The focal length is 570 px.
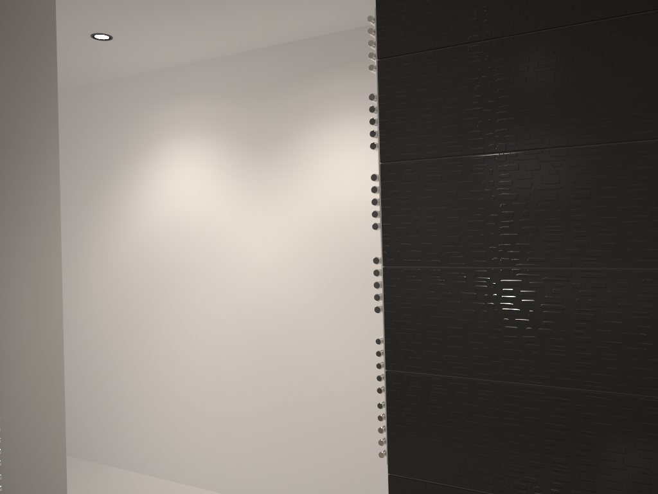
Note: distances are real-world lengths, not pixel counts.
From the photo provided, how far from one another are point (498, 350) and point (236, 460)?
233cm

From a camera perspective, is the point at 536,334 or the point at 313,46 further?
the point at 313,46

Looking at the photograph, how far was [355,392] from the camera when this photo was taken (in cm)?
290

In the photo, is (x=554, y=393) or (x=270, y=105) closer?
(x=554, y=393)

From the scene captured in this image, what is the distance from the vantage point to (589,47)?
1.30 metres

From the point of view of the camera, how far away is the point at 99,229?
379 cm

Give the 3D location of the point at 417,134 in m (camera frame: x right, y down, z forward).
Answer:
(0.23, -0.25, 1.49)

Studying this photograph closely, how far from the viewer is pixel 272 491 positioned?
3.15 meters

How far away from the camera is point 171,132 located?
11.4 ft

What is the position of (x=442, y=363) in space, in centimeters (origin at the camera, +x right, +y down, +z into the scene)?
(29, 35, 146)

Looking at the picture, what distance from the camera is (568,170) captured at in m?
1.32

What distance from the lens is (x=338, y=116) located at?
294 centimetres

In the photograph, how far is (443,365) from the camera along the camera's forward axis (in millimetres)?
1463

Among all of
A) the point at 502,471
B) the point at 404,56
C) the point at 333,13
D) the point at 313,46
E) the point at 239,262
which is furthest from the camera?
the point at 239,262

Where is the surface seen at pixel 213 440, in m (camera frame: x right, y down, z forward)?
(-0.68, 1.25, 3.34)

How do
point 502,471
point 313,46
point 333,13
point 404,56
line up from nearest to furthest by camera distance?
point 502,471, point 404,56, point 333,13, point 313,46

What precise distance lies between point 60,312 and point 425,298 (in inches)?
50.9

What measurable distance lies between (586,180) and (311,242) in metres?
1.86

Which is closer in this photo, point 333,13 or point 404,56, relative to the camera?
point 404,56

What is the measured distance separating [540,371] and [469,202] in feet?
1.43

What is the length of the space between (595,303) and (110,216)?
3.19 meters

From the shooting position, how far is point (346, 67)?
2913 mm

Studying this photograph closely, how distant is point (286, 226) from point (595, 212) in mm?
1982
